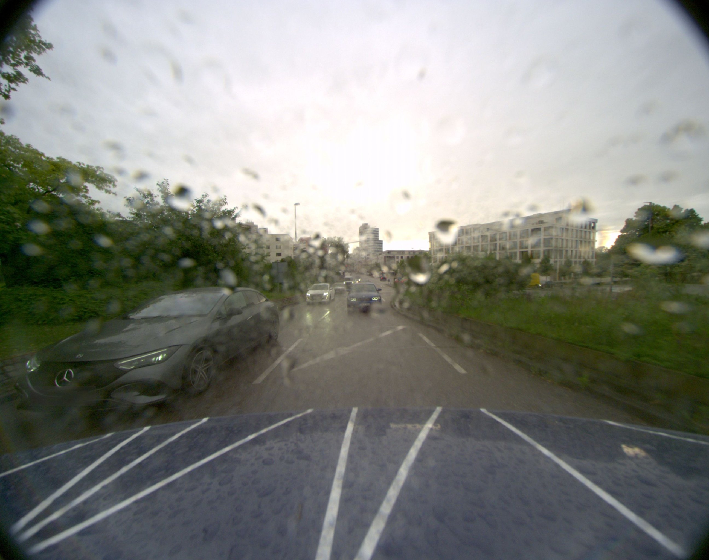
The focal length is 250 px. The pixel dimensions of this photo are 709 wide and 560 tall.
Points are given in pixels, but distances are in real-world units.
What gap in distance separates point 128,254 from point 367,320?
1026 centimetres

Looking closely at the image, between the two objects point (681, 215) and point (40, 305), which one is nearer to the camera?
point (40, 305)

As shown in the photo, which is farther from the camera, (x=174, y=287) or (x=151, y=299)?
(x=174, y=287)

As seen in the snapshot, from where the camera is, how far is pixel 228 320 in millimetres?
4508

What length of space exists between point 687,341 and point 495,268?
5.26 metres

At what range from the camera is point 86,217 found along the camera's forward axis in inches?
305

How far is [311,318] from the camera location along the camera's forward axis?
1135 cm

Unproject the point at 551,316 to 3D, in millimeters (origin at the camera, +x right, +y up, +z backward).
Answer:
(4151, -714, -5290)

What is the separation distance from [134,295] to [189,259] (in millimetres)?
3613

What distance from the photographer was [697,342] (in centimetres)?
327

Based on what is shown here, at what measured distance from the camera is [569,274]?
76929mm

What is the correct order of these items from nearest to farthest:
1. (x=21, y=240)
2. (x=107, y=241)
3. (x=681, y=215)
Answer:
(x=21, y=240) → (x=107, y=241) → (x=681, y=215)

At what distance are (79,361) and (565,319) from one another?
7647 mm

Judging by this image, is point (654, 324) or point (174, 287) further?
point (174, 287)

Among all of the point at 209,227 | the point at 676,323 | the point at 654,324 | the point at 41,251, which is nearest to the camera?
the point at 676,323

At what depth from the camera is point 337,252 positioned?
150 feet

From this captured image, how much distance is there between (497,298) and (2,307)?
13067 millimetres

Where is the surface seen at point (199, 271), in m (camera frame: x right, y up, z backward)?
(-6.79, 0.51, -10.80)

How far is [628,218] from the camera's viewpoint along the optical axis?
34438mm

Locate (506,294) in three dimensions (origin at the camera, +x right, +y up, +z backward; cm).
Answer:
(513, -38, -848)

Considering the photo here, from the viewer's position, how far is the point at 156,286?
9.55m

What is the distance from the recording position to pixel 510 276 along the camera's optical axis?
8.16 meters

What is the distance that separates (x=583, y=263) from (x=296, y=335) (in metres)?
92.8
